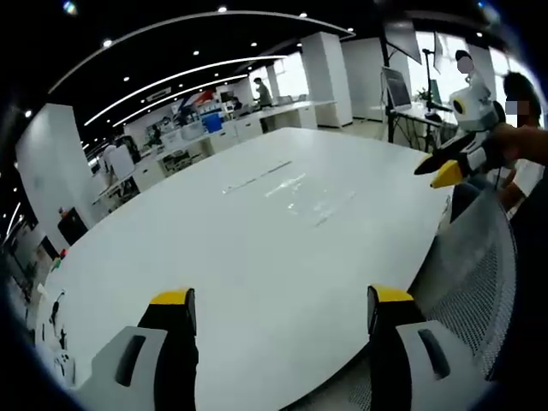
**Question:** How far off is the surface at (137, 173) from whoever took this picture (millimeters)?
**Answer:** 1732 millimeters.

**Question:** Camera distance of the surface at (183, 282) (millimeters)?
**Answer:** It's about 327 millimeters away.

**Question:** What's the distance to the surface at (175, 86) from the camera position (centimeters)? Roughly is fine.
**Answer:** 465 centimeters.

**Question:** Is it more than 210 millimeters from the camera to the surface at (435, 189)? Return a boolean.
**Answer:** True

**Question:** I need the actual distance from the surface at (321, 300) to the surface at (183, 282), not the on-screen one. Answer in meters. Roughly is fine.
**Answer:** Just about 0.28 meters.

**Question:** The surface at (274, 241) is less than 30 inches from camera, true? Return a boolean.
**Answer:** True

